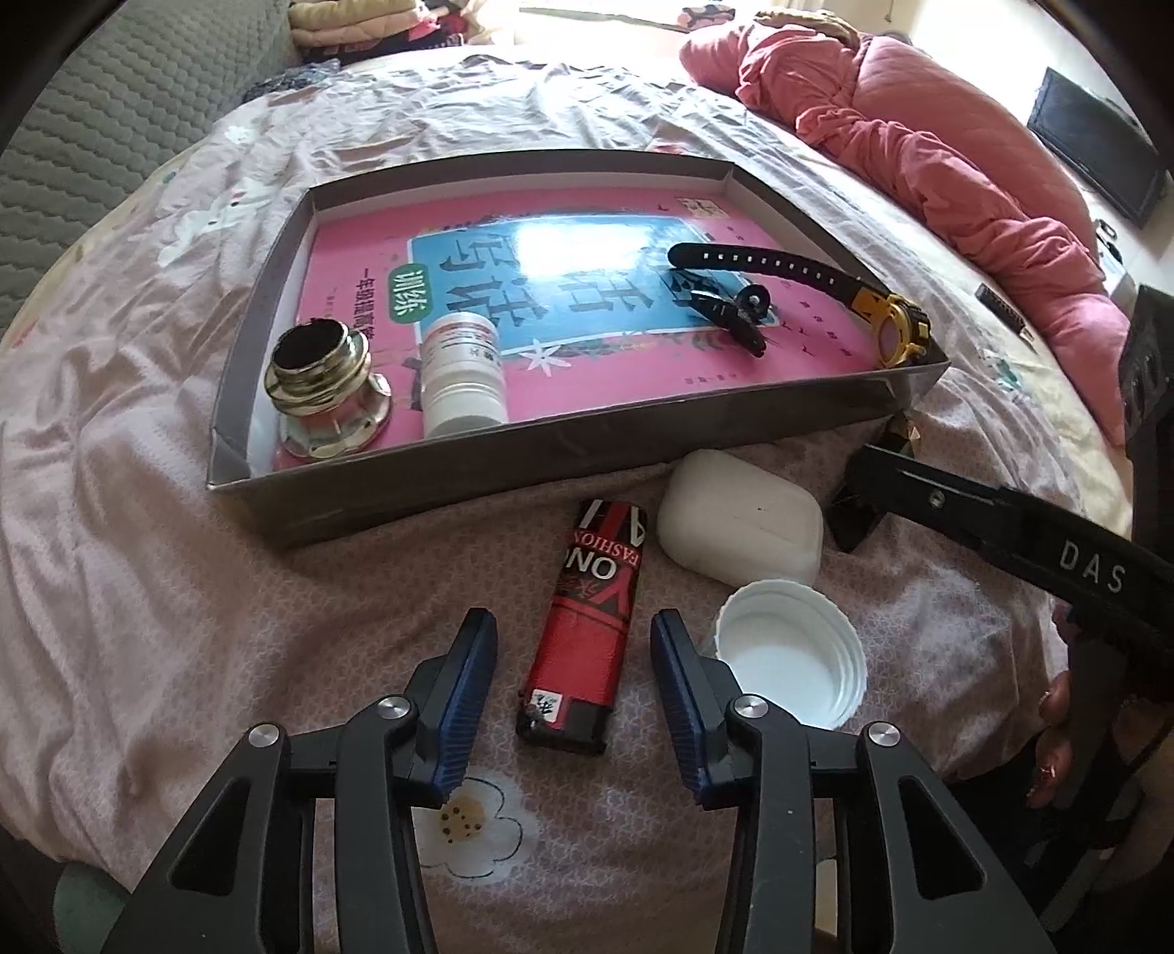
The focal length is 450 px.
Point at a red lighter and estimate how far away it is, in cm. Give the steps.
Position in the image: (588, 624)
Endpoints: (545, 615), (628, 633)
Apparent span = √((628 − 545)² + (633 − 615)²) = 85 px
Physical span ≈ 2.3 cm
Depth = focal length × physical span ÷ apparent span = 450 × 2.3 ÷ 85 = 12.2 cm
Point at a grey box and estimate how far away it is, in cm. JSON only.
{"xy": [514, 456], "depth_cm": 12.2}
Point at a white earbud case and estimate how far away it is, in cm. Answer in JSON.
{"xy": [738, 525], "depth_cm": 13.5}
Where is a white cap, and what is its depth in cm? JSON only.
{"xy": [789, 654], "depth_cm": 11.9}
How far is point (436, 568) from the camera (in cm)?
12.6
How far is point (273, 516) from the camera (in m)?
0.11
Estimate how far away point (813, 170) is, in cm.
39.6
